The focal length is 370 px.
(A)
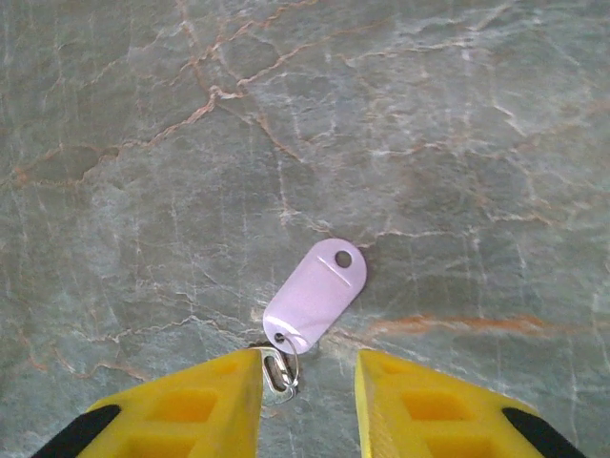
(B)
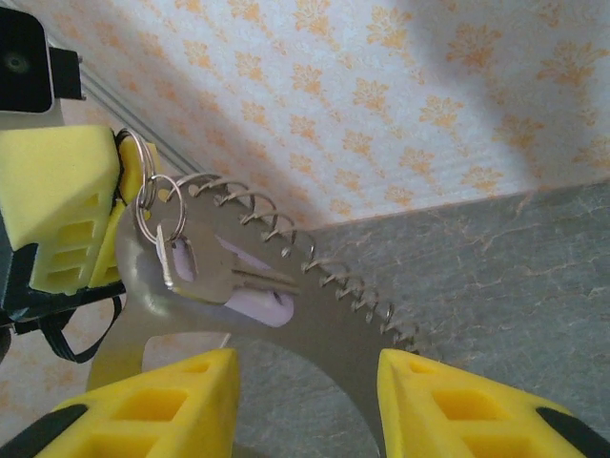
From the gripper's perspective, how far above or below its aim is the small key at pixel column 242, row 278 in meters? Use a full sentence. To bring the jaws onto the small key at pixel column 242, row 278 vertically in the wrist view, the gripper should travel 0.014 m up.
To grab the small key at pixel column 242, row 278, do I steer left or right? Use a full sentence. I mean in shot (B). Horizontally, the small key at pixel column 242, row 278 is offset from the gripper to the left.
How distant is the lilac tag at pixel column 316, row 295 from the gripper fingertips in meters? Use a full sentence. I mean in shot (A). The separation between the fingertips and the lilac tag at pixel column 316, row 295 measures 0.036 m.
